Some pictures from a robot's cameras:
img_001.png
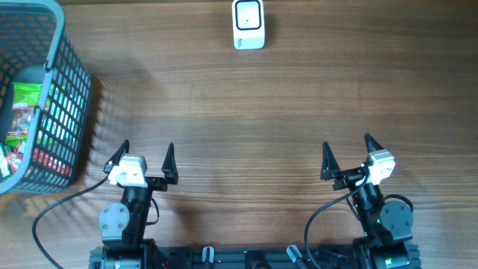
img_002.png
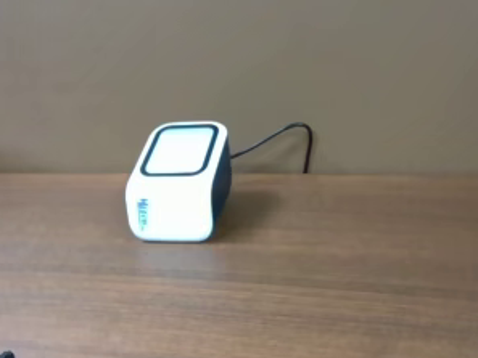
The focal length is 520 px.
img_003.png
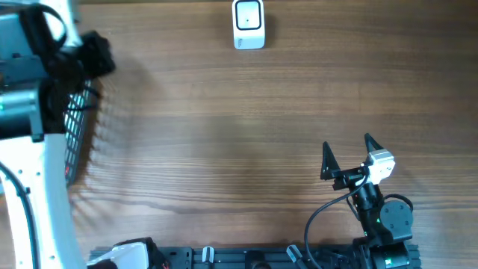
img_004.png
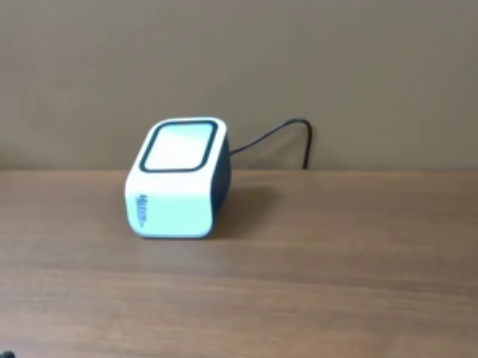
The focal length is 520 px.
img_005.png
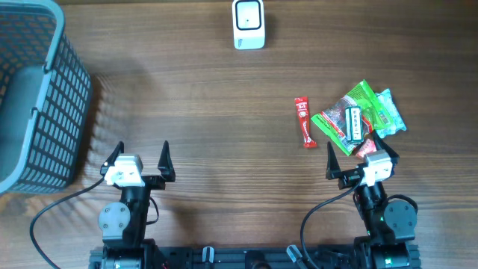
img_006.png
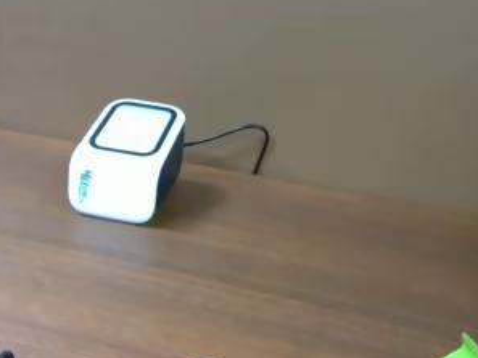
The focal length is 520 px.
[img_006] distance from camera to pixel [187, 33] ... 0.605 m.
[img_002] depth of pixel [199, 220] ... 0.509 m.
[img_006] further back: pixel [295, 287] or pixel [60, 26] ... Pixel [60, 26].
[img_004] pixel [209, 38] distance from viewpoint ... 0.609 m.
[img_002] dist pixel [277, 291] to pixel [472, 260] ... 0.169 m.
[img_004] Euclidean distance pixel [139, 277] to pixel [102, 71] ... 0.308 m.
